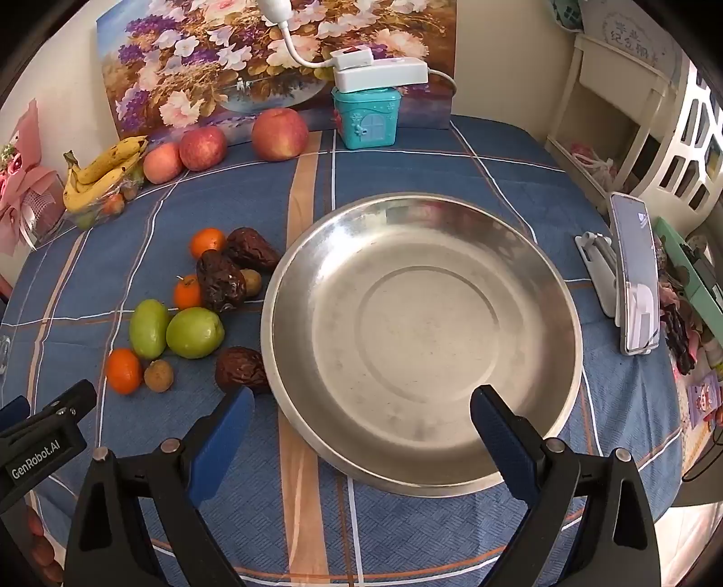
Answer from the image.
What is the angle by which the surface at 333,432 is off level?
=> approximately 60°
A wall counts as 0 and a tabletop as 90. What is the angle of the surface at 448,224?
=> approximately 41°
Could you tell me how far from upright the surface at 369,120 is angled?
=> approximately 2°
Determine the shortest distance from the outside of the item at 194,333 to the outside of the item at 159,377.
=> approximately 0.01 m
